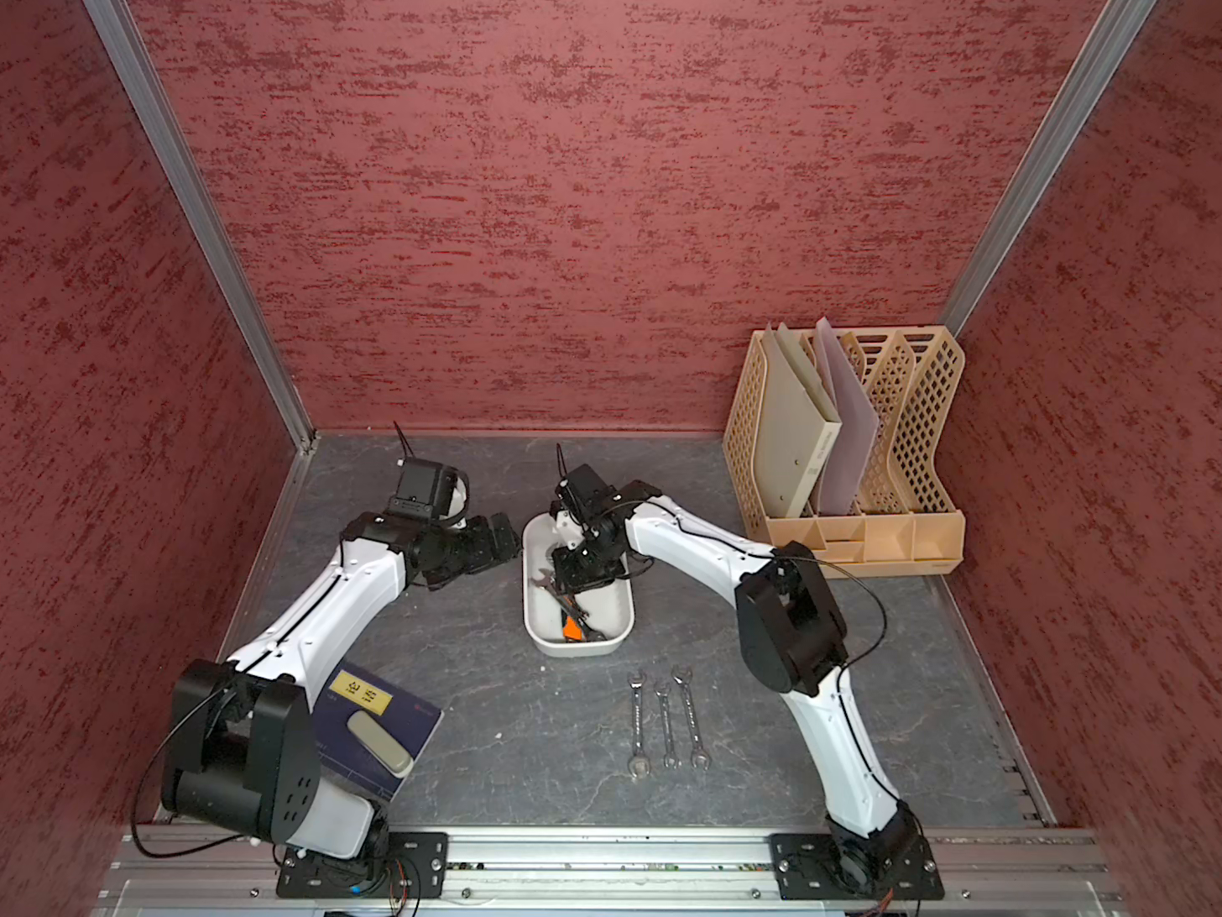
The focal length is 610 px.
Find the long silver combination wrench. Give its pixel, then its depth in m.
(638, 766), 0.831 m
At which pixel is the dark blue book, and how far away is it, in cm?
(404, 719), 86.6 cm
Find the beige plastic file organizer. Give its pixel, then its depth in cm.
(903, 517), 99.7 cm
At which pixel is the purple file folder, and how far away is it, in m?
(841, 482), 1.008 m
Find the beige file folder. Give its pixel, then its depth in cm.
(798, 437), 86.5 cm
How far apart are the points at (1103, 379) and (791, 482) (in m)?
0.39
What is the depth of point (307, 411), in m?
1.23
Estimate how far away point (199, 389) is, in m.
0.92
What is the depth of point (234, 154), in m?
0.85
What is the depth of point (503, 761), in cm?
83.9
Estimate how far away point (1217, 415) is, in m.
0.63
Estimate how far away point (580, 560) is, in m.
0.87
